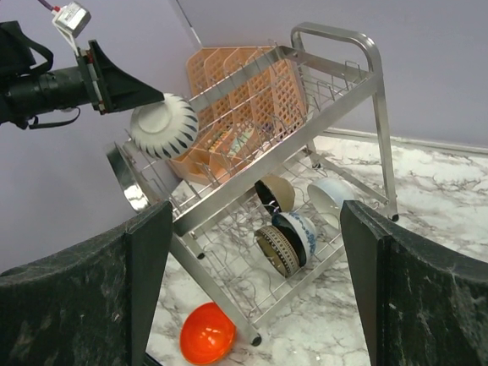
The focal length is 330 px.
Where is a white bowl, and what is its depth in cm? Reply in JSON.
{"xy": [164, 127], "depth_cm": 49.4}
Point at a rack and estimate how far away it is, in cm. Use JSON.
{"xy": [243, 281], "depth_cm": 73.8}
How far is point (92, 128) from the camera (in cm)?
84.0
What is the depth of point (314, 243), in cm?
64.4
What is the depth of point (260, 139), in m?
0.994
